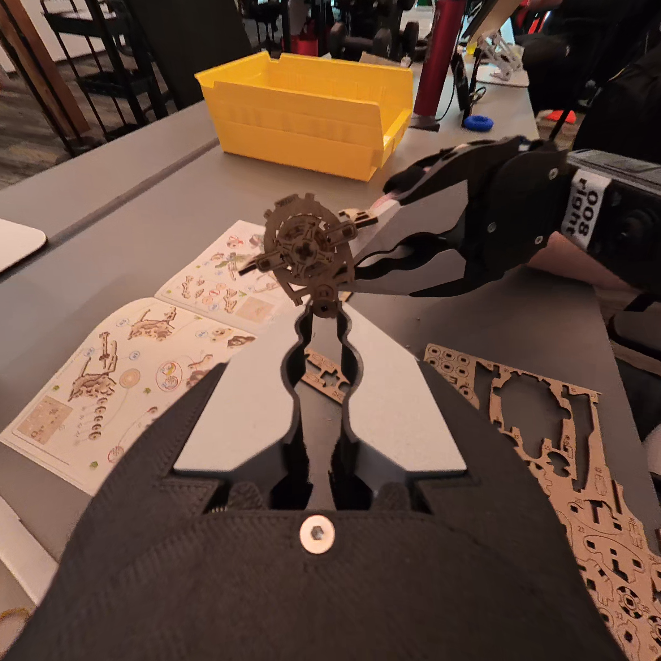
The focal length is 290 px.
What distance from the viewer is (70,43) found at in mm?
3304

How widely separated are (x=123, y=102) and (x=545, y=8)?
304.8 cm

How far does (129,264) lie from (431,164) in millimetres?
312

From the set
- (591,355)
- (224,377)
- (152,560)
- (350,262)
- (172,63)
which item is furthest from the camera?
(172,63)

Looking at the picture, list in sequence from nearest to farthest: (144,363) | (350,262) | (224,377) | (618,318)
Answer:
(224,377)
(350,262)
(144,363)
(618,318)

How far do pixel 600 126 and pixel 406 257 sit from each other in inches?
57.48

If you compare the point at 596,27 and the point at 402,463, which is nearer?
the point at 402,463

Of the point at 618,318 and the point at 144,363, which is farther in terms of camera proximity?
the point at 618,318

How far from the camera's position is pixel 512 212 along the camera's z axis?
178 millimetres

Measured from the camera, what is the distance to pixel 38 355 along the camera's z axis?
23.8 centimetres

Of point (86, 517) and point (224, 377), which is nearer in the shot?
point (86, 517)

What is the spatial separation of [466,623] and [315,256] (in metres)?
0.130

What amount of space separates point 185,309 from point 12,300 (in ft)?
0.554

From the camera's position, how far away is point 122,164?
0.463 meters

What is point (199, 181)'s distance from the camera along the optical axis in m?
0.437

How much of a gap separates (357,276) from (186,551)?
156mm

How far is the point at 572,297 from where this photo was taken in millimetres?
307

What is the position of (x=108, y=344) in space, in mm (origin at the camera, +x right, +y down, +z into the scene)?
(-178, 11, 230)

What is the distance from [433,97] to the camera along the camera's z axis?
28.96 inches

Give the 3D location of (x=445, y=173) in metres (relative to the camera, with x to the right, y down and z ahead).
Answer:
(0.063, -0.086, 0.161)

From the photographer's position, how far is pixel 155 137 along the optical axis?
537 millimetres

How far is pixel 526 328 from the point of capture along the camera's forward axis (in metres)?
0.279

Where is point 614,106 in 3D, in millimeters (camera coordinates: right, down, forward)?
(985, -780, 1031)
